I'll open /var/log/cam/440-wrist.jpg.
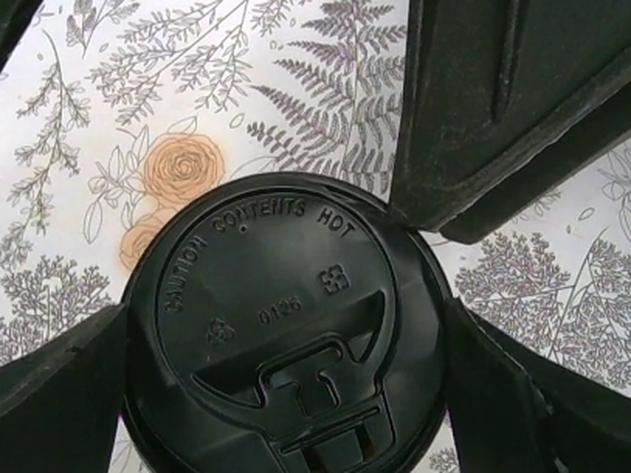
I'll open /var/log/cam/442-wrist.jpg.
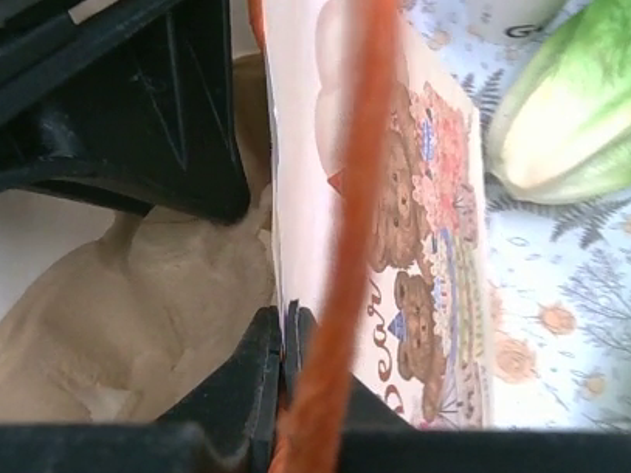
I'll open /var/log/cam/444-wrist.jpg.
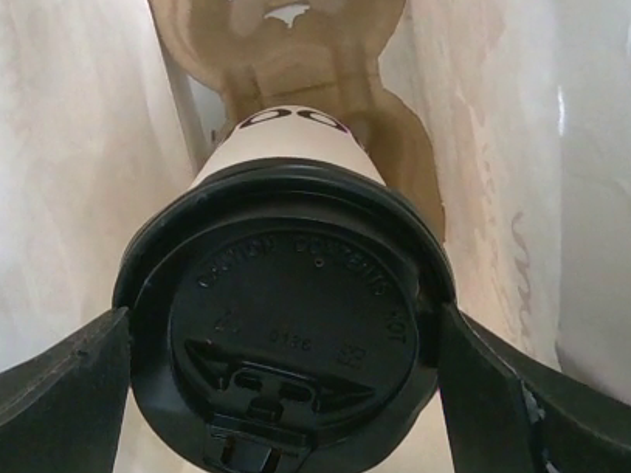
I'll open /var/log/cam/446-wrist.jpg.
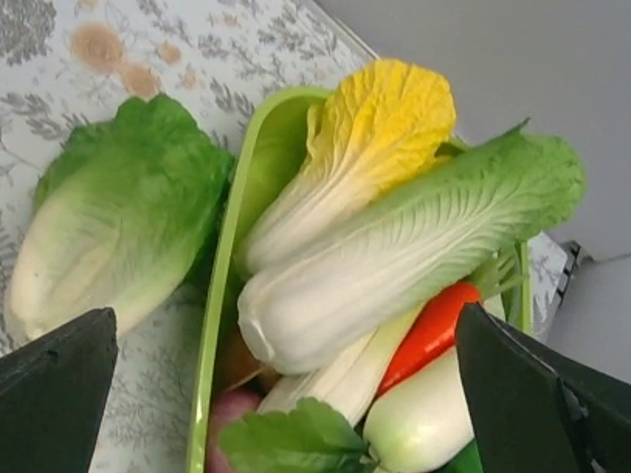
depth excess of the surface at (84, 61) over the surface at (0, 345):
7.0 cm
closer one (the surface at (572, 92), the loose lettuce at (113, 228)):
the loose lettuce at (113, 228)
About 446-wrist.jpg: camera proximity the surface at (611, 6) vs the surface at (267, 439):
the surface at (267, 439)
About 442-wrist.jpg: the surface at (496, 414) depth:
38.3 cm
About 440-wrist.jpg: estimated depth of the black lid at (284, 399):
13.7 cm
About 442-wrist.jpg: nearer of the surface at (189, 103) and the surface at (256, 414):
the surface at (256, 414)
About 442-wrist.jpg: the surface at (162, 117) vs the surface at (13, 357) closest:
the surface at (162, 117)
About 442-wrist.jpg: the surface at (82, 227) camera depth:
22.0 cm
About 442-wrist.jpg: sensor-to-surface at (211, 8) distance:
16.0 cm
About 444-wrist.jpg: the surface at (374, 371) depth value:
14.2 cm
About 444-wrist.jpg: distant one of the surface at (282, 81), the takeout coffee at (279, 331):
the surface at (282, 81)
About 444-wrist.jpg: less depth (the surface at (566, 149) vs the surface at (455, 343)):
the surface at (566, 149)
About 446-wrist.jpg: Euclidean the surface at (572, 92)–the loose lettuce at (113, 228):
42.8 cm
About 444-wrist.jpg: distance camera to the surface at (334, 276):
13.6 cm
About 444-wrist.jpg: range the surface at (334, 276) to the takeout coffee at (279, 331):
1.8 cm
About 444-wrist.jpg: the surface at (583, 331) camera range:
11.9 cm
